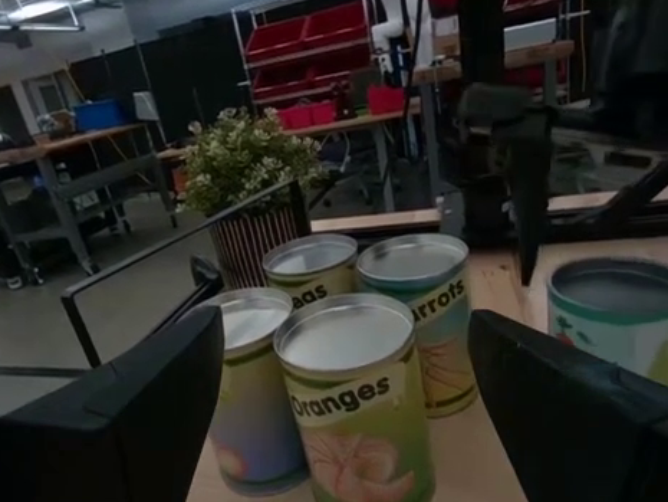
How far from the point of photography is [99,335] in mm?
2458

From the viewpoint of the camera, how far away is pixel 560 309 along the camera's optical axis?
9.72 inches

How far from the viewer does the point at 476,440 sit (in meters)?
0.274

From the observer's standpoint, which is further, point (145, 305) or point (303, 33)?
point (303, 33)

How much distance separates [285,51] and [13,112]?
2775mm

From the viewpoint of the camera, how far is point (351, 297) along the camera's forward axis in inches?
9.67

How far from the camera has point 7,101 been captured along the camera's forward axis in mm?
4253

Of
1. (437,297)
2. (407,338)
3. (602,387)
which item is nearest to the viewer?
(602,387)

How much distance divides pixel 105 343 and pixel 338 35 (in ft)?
8.674

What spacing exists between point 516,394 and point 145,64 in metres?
4.718

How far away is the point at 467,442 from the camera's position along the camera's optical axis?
275 mm

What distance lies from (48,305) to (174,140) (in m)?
1.788

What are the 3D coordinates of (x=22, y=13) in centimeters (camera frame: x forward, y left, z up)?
(425.3, 295.4, 224.8)

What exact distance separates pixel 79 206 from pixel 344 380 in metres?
3.934

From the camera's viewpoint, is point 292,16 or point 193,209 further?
point 292,16

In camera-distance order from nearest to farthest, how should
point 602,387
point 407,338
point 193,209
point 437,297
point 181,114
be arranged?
point 602,387, point 407,338, point 437,297, point 193,209, point 181,114

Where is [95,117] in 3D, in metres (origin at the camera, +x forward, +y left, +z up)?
(3.497, 1.839, 1.030)

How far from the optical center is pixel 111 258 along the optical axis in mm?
3461

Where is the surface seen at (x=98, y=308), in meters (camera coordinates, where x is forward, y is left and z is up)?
(2.790, 1.449, -0.353)

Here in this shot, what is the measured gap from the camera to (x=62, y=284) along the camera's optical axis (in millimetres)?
3316

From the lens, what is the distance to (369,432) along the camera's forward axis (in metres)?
0.207

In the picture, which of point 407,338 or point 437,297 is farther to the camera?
point 437,297

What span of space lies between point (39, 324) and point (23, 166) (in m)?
1.371
